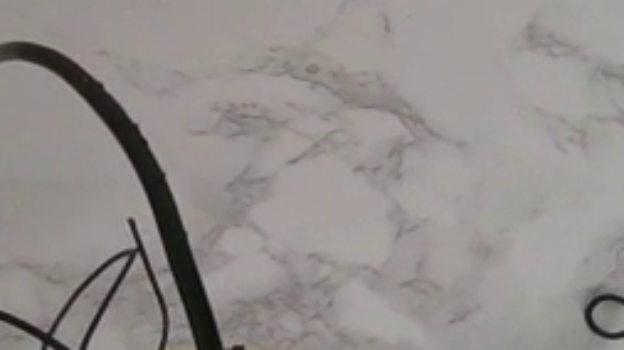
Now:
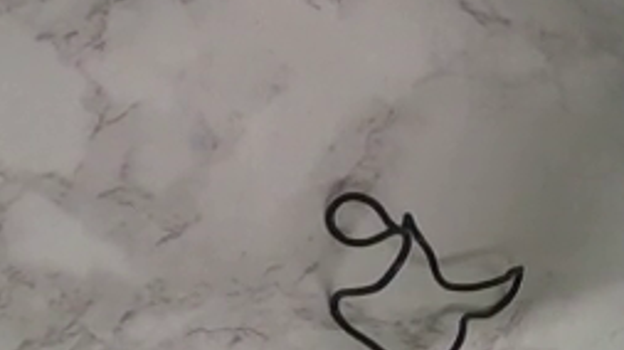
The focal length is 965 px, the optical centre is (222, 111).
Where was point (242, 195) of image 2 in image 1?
[513, 293]
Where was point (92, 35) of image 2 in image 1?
[392, 169]
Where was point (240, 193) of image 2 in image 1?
[511, 291]
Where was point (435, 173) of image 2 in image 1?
out of view
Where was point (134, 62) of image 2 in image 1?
[423, 189]
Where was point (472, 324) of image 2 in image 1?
out of view
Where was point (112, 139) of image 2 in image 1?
[409, 243]
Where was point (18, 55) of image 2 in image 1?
[341, 181]
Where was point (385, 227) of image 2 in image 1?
out of view
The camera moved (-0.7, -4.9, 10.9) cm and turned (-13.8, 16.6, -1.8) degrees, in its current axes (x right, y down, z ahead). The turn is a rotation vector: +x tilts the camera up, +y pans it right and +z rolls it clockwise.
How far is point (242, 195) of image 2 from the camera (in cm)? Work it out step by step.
Same point in image 1: (513, 293)
Lens distortion: small
With the camera's turn undone = (513, 293) rotated by (13.8, -16.6, 1.8) degrees = (220, 58)
Parallax in y = 58 - 195 = -137 px
Pixels from centre = 58 - 111 = -53 px
Depth = (focal length * move down - pixels from centre * move ahead) / parallax = (965 * (-4.9) - (-53) * 10.9) / (-137) = (-4728.5 - (-577.7)) / (-137) = -4150.8 / (-137) = 30.3 cm
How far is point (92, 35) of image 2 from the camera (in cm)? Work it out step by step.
Same point in image 1: (392, 169)
Lens distortion: small
With the camera's turn undone = (392, 169) rotated by (13.8, -16.6, 1.8) degrees = (111, -66)
Parallax in y = -66 - 35 = -101 px
Pixels from centre = -66 - 111 = -177 px
Depth = (focal length * move down - pixels from centre * move ahead) / parallax = (965 * (-4.9) - (-177) * 10.9) / (-101) = (-4728.5 - (-1929.3)) / (-101) = -2799.2 / (-101) = 27.7 cm
